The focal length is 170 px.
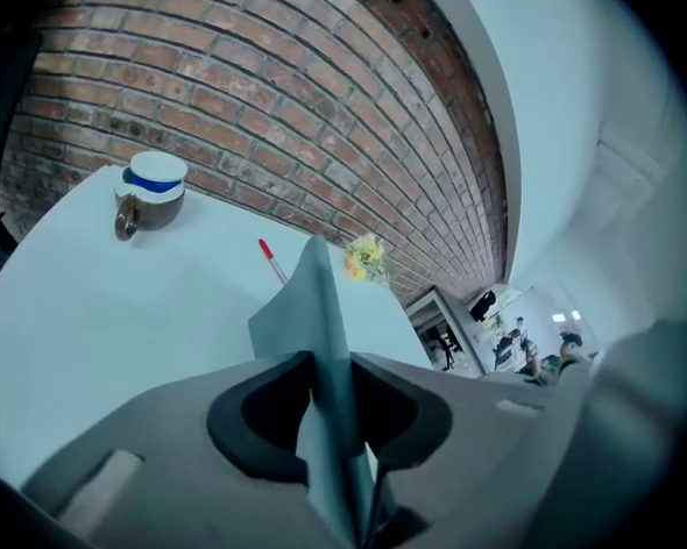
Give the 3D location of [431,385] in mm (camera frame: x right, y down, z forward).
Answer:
(38, 48, 66)

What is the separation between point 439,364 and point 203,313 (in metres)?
3.05

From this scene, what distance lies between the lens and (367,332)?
1.171ft

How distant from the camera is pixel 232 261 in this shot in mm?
239

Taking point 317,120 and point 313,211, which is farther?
point 313,211

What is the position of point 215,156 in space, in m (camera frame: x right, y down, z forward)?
(-0.296, -0.279, 0.303)

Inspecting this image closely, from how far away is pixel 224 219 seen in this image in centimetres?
27.5

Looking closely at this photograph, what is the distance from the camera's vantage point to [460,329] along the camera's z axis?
3.707 ft

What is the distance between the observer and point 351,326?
1.098 ft

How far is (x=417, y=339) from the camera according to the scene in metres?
0.49

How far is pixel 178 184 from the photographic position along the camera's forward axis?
15.6cm

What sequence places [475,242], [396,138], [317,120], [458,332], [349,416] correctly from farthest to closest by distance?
[458,332] > [475,242] > [396,138] > [317,120] > [349,416]

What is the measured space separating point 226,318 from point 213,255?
0.10 meters

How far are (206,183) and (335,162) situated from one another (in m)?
0.35

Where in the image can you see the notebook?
(316,304)

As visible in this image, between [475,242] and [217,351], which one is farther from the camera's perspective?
[475,242]

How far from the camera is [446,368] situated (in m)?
2.47

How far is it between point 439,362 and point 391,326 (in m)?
2.71
